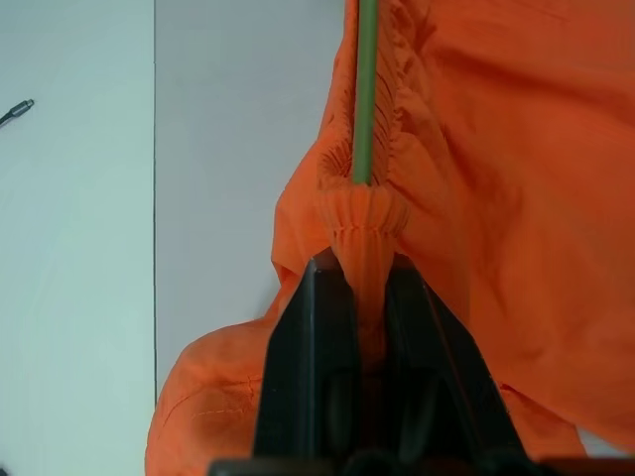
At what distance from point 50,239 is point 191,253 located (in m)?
0.163

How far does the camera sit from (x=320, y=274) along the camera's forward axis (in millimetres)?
72

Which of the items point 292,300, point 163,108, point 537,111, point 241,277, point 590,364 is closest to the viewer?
point 292,300

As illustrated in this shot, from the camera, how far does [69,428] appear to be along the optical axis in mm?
288

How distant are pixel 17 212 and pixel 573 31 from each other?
480 millimetres

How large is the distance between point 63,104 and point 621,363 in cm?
50.4

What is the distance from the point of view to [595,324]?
0.178m

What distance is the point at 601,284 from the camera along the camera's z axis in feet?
0.600

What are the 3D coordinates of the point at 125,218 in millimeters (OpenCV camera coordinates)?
(-160, -19, 330)

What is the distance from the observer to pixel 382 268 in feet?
0.236

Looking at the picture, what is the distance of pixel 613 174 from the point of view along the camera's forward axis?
0.650 feet

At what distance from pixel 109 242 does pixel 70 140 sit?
137 mm

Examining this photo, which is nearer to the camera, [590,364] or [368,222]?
[368,222]

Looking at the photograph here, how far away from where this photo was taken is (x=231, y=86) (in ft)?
1.079

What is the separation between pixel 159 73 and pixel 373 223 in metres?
0.370

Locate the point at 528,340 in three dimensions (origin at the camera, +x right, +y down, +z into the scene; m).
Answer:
(0.102, 0.048, 0.186)

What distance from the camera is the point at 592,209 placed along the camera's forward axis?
197 millimetres

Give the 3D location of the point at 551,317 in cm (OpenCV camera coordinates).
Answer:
(11.2, 3.7, 18.5)

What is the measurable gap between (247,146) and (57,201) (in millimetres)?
205

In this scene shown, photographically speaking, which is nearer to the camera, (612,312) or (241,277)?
(612,312)

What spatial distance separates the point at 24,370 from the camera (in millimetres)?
322

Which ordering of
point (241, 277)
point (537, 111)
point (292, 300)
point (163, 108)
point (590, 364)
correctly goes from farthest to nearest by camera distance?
point (163, 108) → point (241, 277) → point (537, 111) → point (590, 364) → point (292, 300)

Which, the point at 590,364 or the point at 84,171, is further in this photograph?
the point at 84,171
